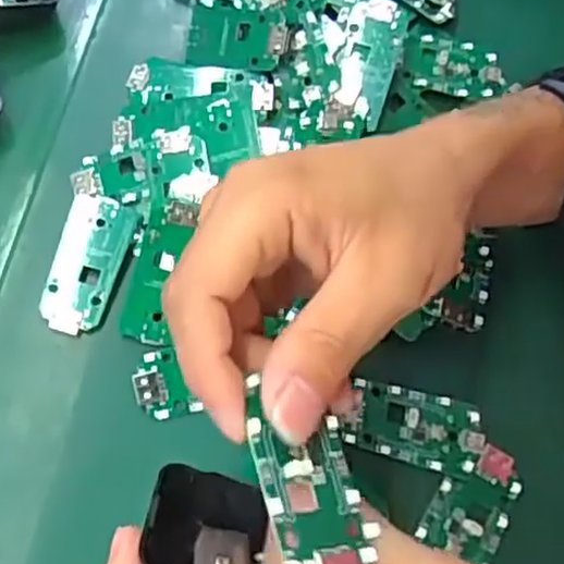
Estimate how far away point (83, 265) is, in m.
0.339
